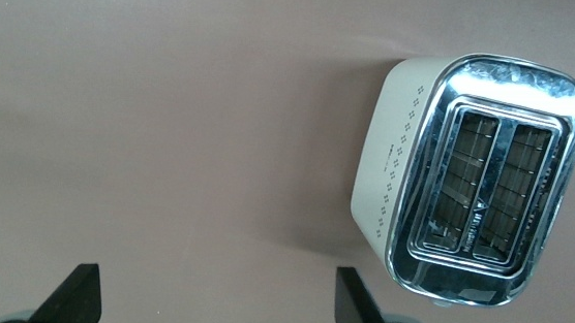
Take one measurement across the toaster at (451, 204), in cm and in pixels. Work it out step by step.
Actual size ≈ 24.3 cm
Edge pixels: (422, 293), (501, 57)
Apparent size = √((501 − 422)² + (293 − 57)²) = 249 px
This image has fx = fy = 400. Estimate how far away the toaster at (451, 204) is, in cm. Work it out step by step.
Depth = focal length × actual size / apparent size = 400 × 24.3 / 249 = 39.0 cm
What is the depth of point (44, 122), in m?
0.564
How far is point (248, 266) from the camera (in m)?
0.590
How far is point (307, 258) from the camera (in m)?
0.586
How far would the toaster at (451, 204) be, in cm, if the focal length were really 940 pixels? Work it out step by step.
Depth = focal length × actual size / apparent size = 940 × 24.3 / 249 = 91.7 cm
